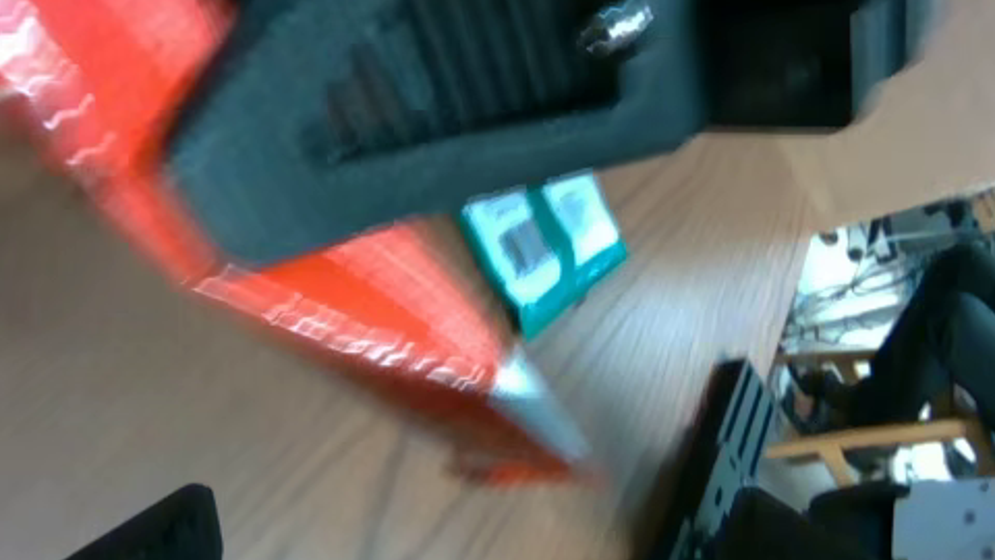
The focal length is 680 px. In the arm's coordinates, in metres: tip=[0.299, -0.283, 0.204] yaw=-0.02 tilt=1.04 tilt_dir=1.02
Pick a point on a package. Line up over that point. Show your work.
Package: at (539, 229)
Spot straight below the gripper: (79, 539)
Error right in the picture: about 0.239 m
Error up in the picture: about 0.203 m
Picture right, in the arm's axes = (cos(yaw), sin(yaw)) = (cos(-0.02), sin(-0.02)) = (1.000, -0.020)
Picture up, in the arm's axes = (-sin(yaw), cos(yaw)) = (0.020, 1.000)
Move = error right * picture right + error up * picture up = 0.239 * (1.000, -0.020) + 0.203 * (0.020, 1.000) = (0.243, 0.198) m
Target = tip + move = (0.299, -0.283) + (0.243, 0.198) = (0.542, -0.085) m
Length of the move = sqrt(0.243^2 + 0.198^2) = 0.313 m
Lined up before moving (within 0.02 m)? 0.313 >= 0.02, so no
